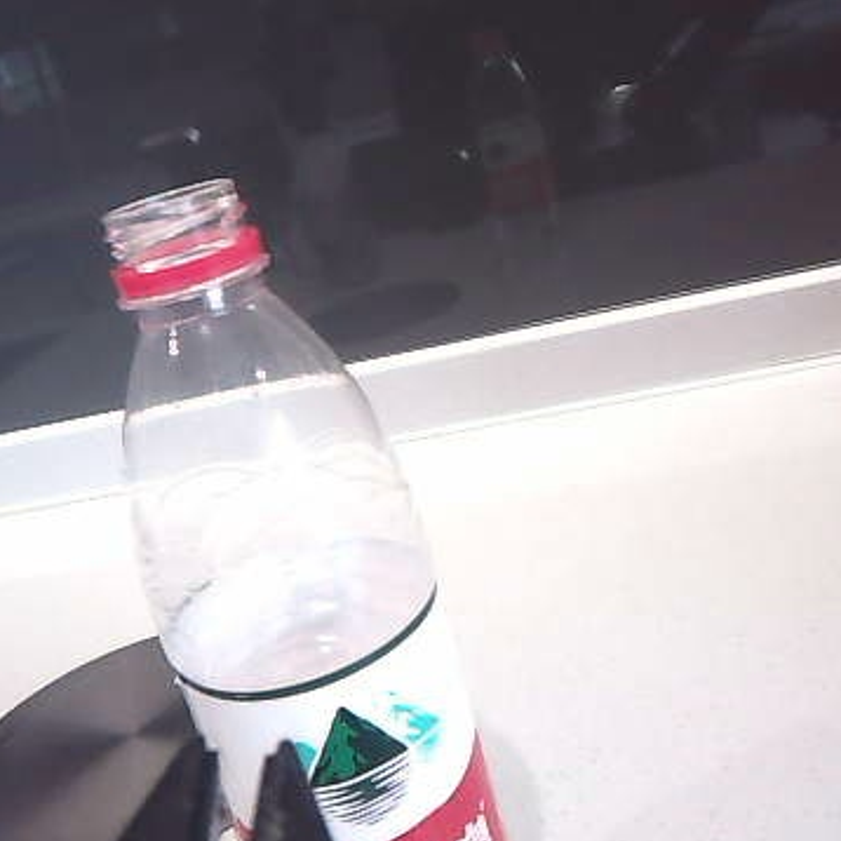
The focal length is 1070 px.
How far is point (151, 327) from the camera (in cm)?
22.6
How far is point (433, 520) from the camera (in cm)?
58.9
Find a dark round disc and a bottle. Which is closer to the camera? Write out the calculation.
Dark round disc: pixel (38, 799), depth ≈ 41.9 cm
Bottle: pixel (278, 536), depth ≈ 22.1 cm
Compare the depths: 22.1 < 41.9
Closer: bottle
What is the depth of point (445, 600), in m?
0.501
